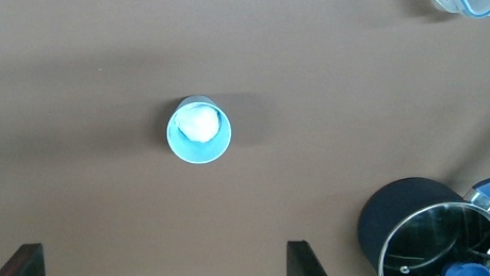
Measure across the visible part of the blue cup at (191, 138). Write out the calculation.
Real span ≈ 8.5 cm
Opposite edges: (175, 154), (220, 110)
Span in the image = √((220 − 175)² + (154 − 110)²) = 63 px
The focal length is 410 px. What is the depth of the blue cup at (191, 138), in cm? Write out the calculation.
Depth = focal length × real span / span in the image = 410 × 8.5 / 63 = 55.3 cm
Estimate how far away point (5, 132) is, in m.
0.577
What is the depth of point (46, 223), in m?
0.611
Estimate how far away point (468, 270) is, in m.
0.492
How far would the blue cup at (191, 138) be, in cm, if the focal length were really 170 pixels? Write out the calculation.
Depth = focal length × real span / span in the image = 170 × 8.5 / 63 = 22.9 cm
